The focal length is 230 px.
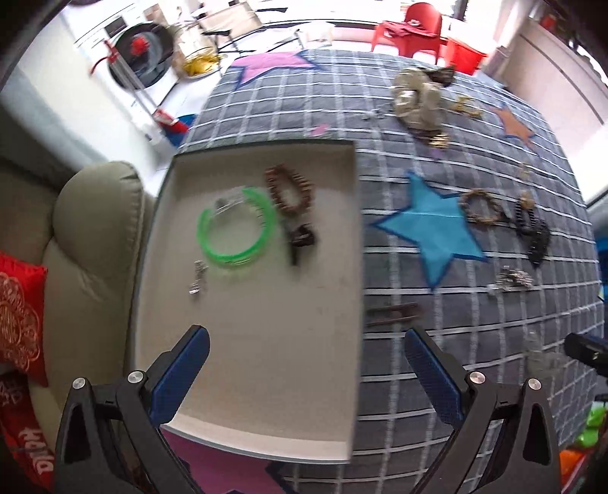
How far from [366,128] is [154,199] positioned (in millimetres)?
495

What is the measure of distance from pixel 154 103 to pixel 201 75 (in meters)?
0.79

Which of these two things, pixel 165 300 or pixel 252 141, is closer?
pixel 165 300

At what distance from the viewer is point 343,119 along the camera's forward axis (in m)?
0.26

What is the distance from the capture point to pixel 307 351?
193 millimetres

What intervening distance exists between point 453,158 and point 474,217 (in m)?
0.09

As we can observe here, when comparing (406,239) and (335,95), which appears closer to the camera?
(406,239)

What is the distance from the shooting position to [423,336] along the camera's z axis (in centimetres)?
9.3

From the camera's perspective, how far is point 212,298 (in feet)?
0.69

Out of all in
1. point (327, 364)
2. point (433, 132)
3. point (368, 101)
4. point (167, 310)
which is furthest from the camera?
point (368, 101)

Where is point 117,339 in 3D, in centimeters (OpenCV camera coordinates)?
(-43.0, 18.1, 38.1)

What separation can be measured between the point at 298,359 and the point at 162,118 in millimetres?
1245

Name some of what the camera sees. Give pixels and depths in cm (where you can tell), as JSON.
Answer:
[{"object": "brown bead bracelet", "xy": [290, 189]}, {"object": "dark clip", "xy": [300, 241], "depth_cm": 20.4}, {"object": "brown hair clip", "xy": [391, 313], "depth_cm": 19.7}, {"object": "gray checked blanket", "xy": [474, 342], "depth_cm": 18.0}, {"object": "small silver charm", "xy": [198, 279], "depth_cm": 21.6}, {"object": "green hoop", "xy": [238, 227]}]

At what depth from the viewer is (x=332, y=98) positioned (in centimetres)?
27.9

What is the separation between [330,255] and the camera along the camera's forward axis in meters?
0.21

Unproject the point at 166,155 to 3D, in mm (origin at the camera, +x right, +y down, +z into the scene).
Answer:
(-770, -574, 1028)

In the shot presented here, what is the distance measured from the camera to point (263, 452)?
0.480ft

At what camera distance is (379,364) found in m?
0.19
